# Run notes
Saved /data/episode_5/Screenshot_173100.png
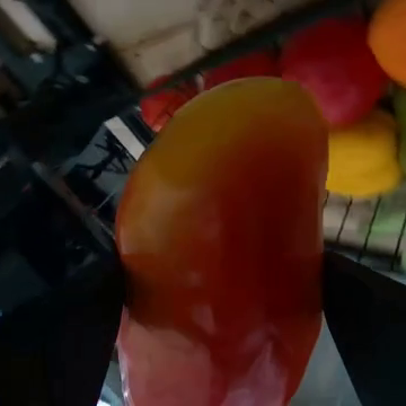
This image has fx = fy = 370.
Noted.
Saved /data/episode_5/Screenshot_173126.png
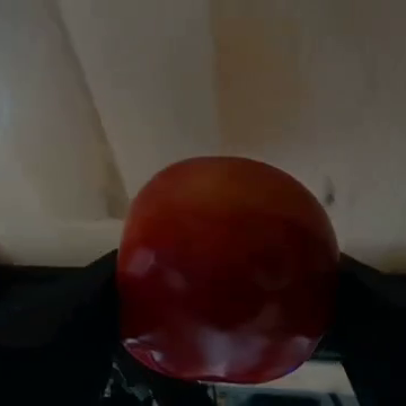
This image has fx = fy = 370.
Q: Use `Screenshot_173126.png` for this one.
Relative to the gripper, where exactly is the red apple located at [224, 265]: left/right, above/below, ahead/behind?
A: 0.4 centimetres to the left; 1.8 centimetres up; 3.0 centimetres back
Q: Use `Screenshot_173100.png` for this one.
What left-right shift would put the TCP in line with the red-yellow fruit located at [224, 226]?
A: 0.3 centimetres to the left
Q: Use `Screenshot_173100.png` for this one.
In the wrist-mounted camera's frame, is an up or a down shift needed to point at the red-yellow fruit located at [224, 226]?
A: up
